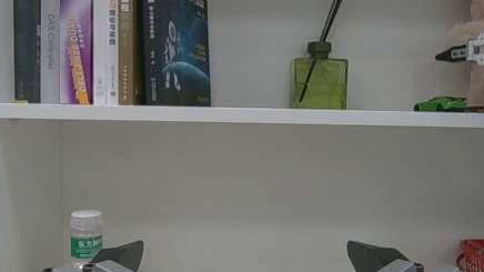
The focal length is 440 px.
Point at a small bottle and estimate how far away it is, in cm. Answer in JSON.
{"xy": [84, 221], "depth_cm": 55.7}
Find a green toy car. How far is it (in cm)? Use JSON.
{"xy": [437, 103], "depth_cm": 61.3}
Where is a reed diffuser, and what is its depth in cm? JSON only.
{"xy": [319, 76], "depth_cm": 73.2}
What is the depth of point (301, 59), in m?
0.724
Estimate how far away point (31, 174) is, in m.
0.629
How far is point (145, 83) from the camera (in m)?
0.575
